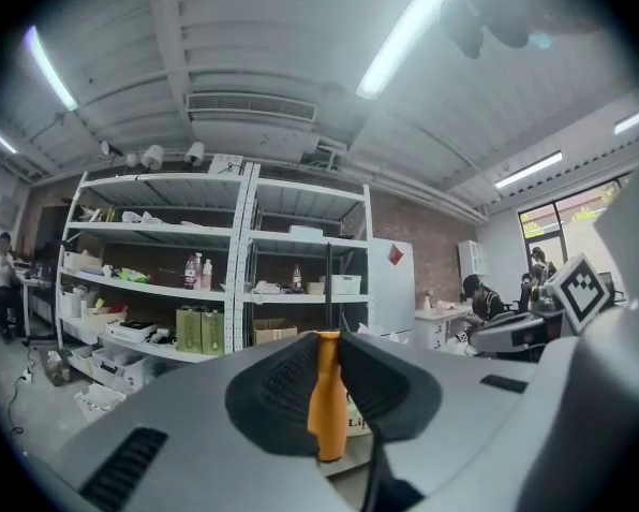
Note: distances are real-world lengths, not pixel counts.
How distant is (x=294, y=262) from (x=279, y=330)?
2.750ft

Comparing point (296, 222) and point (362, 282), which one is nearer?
point (362, 282)

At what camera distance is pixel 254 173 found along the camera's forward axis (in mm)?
1114

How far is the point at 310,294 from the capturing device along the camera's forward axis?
1130 mm

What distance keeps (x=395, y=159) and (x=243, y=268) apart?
241.8cm

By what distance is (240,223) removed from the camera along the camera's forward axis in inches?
40.09

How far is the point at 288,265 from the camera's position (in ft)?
5.560

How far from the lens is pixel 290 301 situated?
1050 mm

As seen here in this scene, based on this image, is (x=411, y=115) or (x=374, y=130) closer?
(x=411, y=115)

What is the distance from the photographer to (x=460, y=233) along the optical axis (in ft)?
9.030

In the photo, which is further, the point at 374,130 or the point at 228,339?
the point at 374,130

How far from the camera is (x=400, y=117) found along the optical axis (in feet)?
4.360

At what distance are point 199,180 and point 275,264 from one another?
102.4 centimetres

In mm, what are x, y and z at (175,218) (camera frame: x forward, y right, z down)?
(1415, -1583, -411)

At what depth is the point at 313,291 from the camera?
1.133 m

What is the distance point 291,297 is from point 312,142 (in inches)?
61.53

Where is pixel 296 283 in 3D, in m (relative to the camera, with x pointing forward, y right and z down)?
(1.180, -0.171, 0.207)

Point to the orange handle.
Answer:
(327,395)
